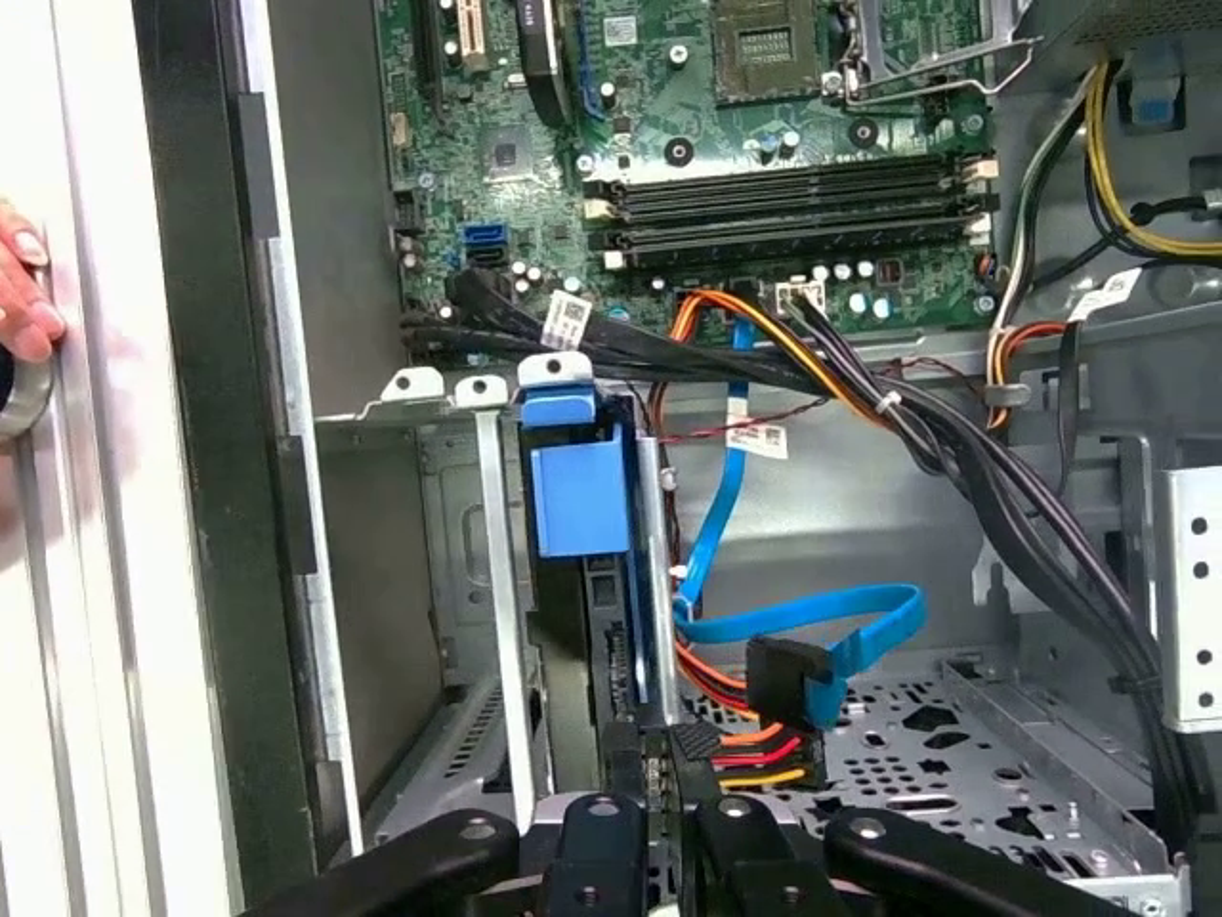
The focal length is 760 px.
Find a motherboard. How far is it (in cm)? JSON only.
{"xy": [625, 153], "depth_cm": 31.5}
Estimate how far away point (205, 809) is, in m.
0.362
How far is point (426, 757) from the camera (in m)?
0.252
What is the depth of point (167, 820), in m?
0.363
